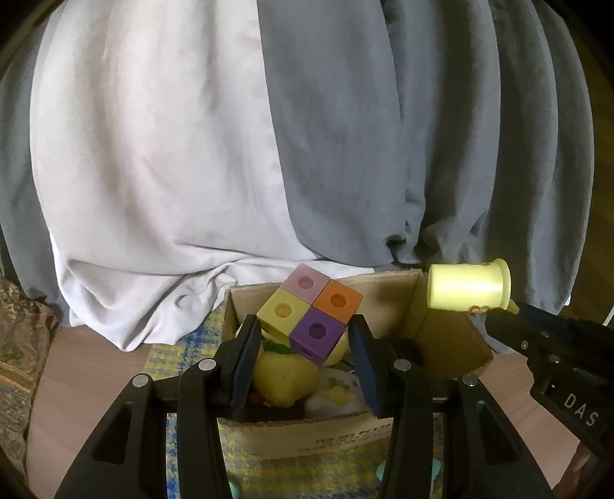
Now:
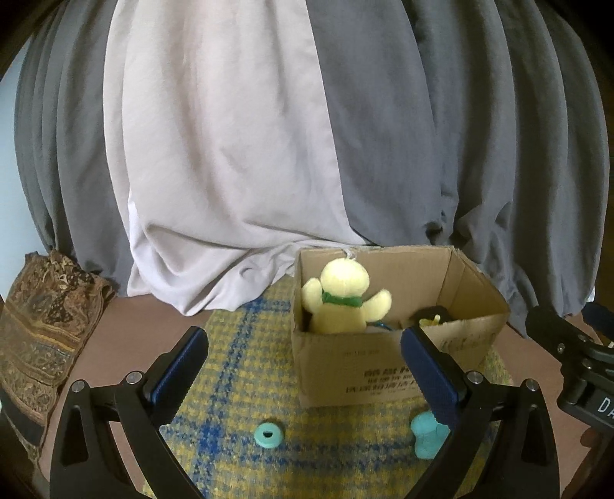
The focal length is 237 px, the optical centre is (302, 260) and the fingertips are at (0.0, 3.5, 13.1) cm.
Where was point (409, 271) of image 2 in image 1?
[367, 301]
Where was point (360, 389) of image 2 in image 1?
[315, 448]
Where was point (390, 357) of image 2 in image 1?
[343, 430]
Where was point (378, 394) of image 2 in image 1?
[336, 447]
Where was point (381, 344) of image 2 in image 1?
[329, 425]
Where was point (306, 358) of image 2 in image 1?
[243, 440]
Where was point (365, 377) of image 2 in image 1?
[317, 443]
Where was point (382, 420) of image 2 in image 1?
[344, 468]
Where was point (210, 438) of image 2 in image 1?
[170, 493]
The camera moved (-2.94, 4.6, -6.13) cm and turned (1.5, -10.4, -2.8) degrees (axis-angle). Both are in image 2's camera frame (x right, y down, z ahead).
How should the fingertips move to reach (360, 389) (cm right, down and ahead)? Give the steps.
Same point in image 1: (315, 448)
Lens distortion: too large to triangulate
Depth by eye ≈ 22.7 cm
Right of the camera ≈ 6.4 cm
Down from the camera ≈ 14.2 cm
From the fingertips = (right, down, depth) - fingertips = (6.4, 14.2, 22.7) - (0.0, 3.5, 13.1) = (6.4, 10.7, 9.6) cm
Would the fingertips close on that exact spot? no
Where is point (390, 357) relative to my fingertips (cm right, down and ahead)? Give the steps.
Same point in image 1: (343, 430)
Lens distortion: too large to triangulate
Depth by eye ≈ 19.5 cm
Right of the camera ≈ 8.1 cm
Down from the camera ≈ 9.1 cm
From the fingertips = (right, down, depth) - fingertips = (8.1, 9.1, 19.5) - (0.0, 3.5, 13.1) = (8.1, 5.6, 6.4) cm
Would the fingertips close on that exact spot? no
